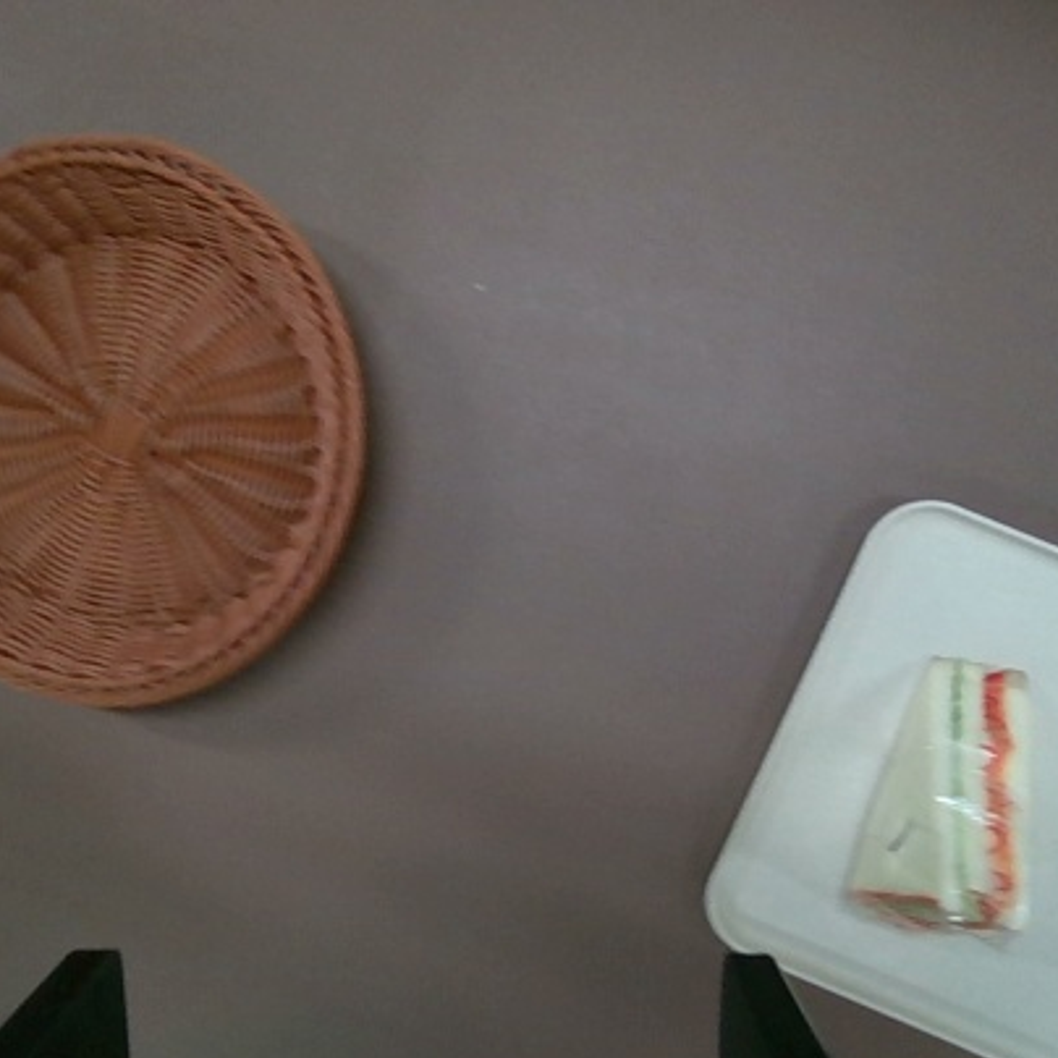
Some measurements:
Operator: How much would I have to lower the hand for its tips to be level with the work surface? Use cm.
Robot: 40.1
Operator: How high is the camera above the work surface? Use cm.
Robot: 55.4
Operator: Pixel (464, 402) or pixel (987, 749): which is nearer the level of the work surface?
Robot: pixel (464, 402)
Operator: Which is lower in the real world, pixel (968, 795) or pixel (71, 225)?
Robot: pixel (71, 225)
